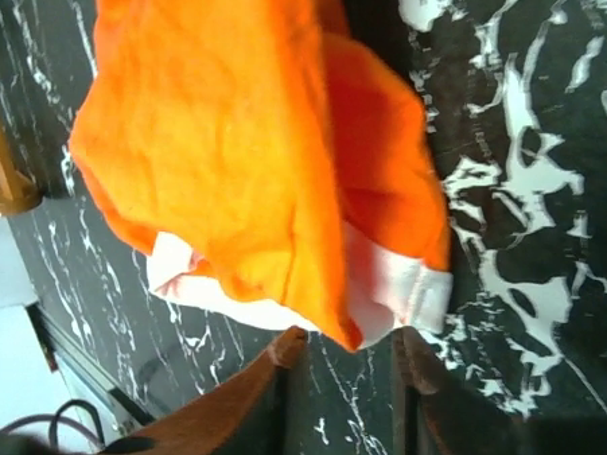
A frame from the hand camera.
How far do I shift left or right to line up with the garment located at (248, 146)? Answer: Left 26mm.
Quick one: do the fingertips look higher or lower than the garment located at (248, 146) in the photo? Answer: Lower.
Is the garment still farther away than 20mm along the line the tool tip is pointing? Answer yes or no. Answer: Yes.
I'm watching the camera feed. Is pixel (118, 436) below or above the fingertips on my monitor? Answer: Below.
